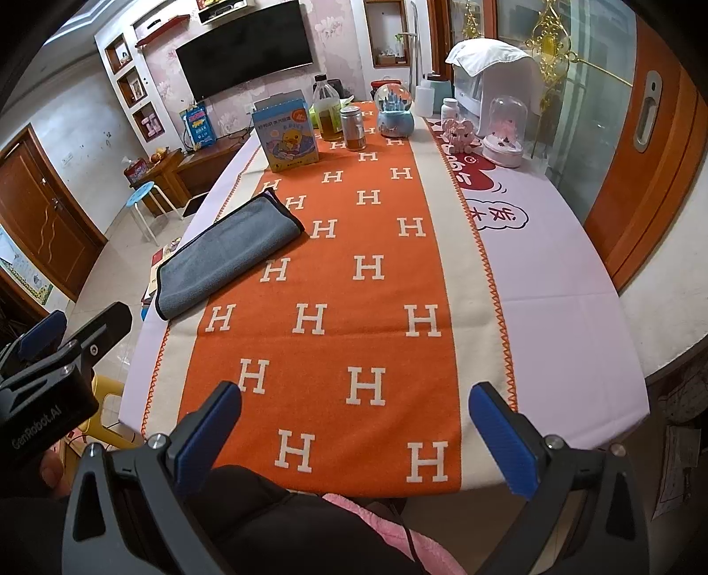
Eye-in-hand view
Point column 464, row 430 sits 26.1cm from the camera.
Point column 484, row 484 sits 22.5cm from the camera.
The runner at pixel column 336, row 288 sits 38.8cm from the camera.
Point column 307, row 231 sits 46.3cm from the camera.
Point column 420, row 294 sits 36.3cm from the camera.
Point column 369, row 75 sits 154.3cm from the camera.
